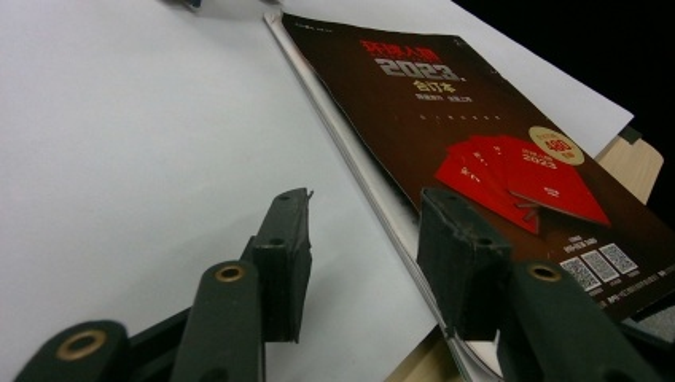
1. whether point x=448, y=252 is farther from the viewer than point x=250, y=31
No
2. In this photo, does point x=322, y=199 lie less than 100mm from the point the shot was taken from?
No
3. how far away is point x=245, y=210 from point x=462, y=242
95mm
4. Does point x=245, y=210 fall at a range of less than 200mm from the camera?
Yes
5. Which is further off, point x=343, y=158 or point x=462, y=242?
Point x=343, y=158
6. What distance separates point x=250, y=31 from point x=343, y=158?
137mm
7. I'd like to know the distance between point x=104, y=331 and point x=322, y=199.
113mm
